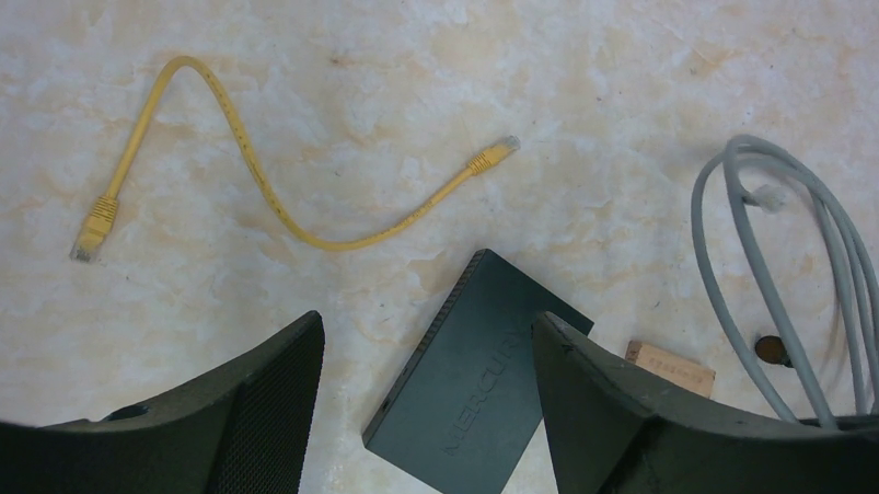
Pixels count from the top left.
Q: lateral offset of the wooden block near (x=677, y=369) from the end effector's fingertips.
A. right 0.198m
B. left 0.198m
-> A
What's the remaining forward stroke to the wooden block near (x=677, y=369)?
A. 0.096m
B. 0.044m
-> A
